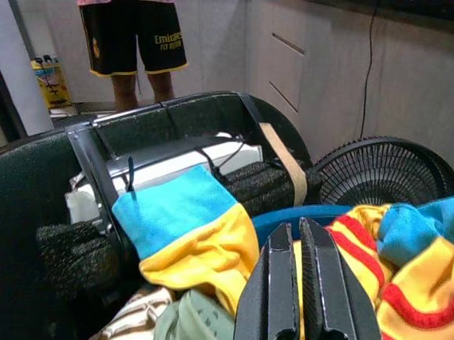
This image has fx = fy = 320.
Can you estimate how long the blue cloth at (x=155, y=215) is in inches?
approx. 3.6 in
